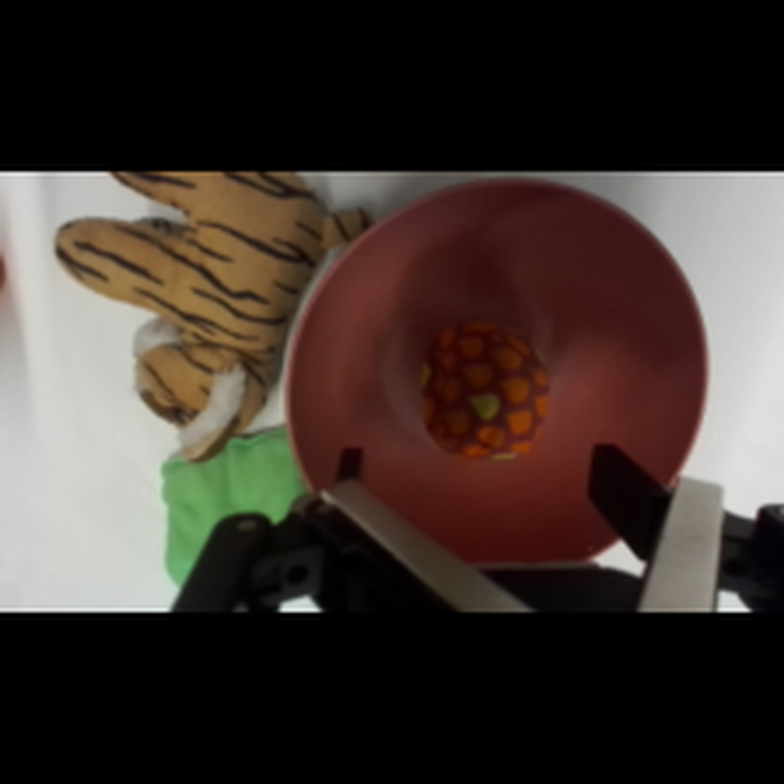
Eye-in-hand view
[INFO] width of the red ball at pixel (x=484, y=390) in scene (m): 0.064
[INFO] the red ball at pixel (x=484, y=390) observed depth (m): 0.218
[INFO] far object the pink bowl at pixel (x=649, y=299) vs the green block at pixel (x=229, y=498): green block
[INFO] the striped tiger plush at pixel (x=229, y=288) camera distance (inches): 6.3
